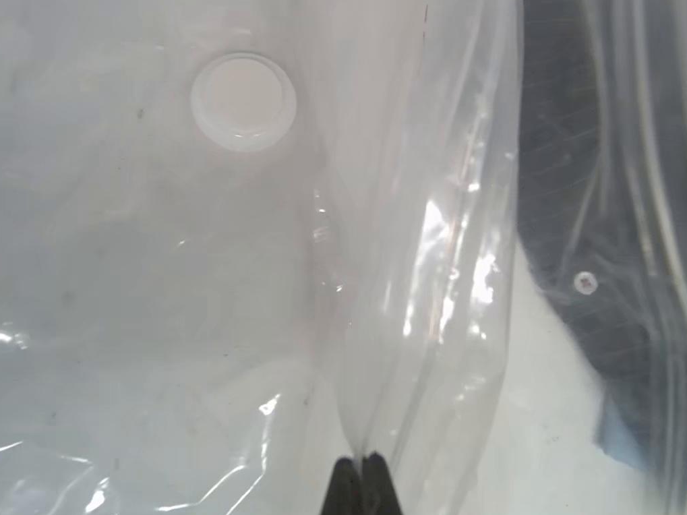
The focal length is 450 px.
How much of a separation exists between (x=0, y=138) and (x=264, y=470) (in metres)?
0.195

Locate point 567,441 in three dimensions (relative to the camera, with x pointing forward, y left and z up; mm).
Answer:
(234, -113, -86)

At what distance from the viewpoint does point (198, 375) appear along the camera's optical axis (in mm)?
214

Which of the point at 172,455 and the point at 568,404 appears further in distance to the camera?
the point at 568,404

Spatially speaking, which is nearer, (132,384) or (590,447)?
(132,384)

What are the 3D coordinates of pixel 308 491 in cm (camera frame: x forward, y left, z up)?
(21.2, 1.5, -9.6)

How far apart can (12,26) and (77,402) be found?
18.5 cm

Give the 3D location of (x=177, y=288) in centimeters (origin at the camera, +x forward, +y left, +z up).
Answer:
(22.0, 7.9, -1.3)

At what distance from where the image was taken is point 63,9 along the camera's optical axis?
9.47 inches

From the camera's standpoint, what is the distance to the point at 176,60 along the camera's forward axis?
0.244 meters

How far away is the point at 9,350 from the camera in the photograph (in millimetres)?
205

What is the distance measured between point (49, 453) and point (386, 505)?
0.589ft

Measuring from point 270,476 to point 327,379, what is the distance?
0.149 feet

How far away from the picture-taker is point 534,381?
0.779 ft

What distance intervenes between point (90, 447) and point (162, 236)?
9.0cm

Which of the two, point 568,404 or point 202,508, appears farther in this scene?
point 568,404

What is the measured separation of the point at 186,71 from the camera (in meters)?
0.243

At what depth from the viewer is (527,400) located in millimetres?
235

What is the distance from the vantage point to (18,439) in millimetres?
199

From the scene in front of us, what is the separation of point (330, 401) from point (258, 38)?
190mm

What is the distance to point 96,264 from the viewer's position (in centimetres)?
21.7
